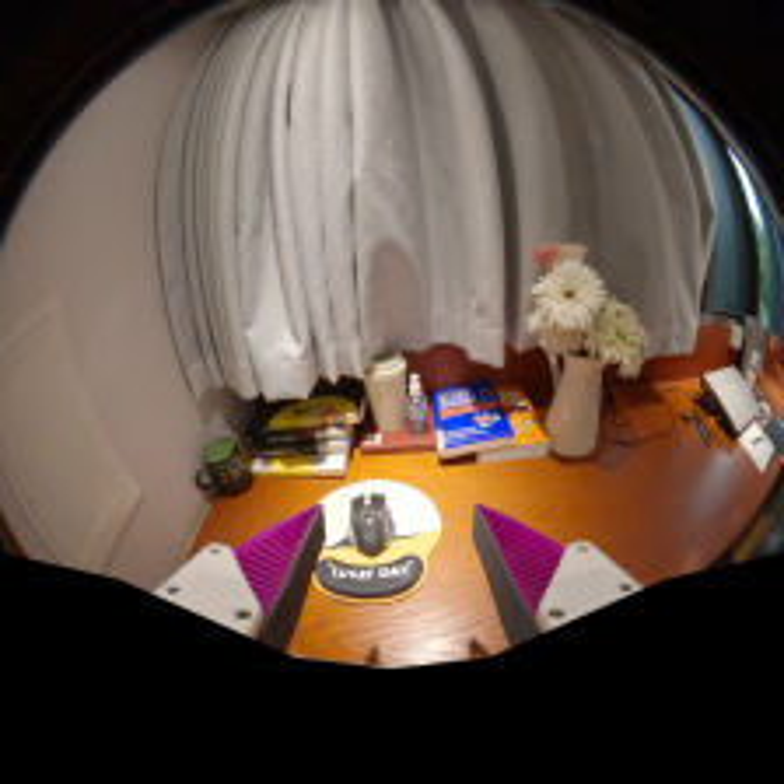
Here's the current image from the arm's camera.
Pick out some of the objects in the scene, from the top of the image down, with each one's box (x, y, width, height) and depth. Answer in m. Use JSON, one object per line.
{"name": "pink flower", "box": [532, 245, 24, 28], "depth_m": 0.409}
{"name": "white flower", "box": [528, 259, 78, 73], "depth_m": 0.378}
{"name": "white flower", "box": [588, 298, 60, 80], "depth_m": 0.374}
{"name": "white flower vase", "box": [546, 354, 56, 104], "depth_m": 0.506}
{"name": "clear spray bottle", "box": [406, 374, 21, 60], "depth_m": 0.591}
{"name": "blue book", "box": [434, 382, 80, 76], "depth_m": 0.613}
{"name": "red book", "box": [360, 406, 78, 49], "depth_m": 0.633}
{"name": "yellow black book", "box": [252, 424, 102, 52], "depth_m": 0.595}
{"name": "dark green mug", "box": [196, 438, 56, 59], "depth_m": 0.521}
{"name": "mouse pad", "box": [312, 480, 129, 122], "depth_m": 0.428}
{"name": "black computer mouse", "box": [350, 494, 42, 62], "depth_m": 0.449}

